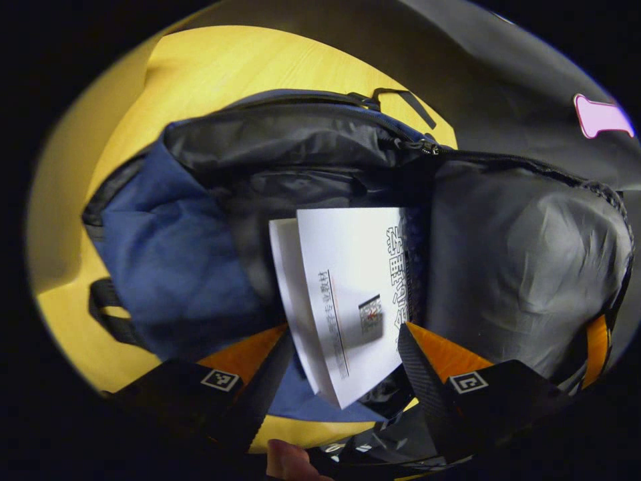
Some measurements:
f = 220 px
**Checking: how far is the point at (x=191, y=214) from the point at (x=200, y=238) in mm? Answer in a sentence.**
The segment joining the point at (x=191, y=214) and the point at (x=200, y=238) has a length of 19 millimetres.

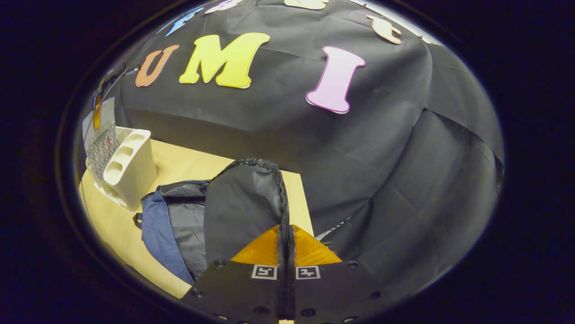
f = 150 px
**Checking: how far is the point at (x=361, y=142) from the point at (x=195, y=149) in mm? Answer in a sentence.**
The segment joining the point at (x=361, y=142) and the point at (x=195, y=149) has a length of 791 millimetres.

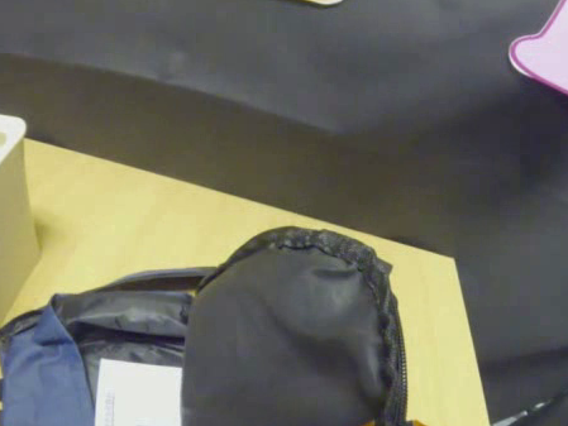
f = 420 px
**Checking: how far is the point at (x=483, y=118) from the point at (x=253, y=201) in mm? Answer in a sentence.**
The segment joining the point at (x=483, y=118) and the point at (x=253, y=201) has a length of 393 millimetres.

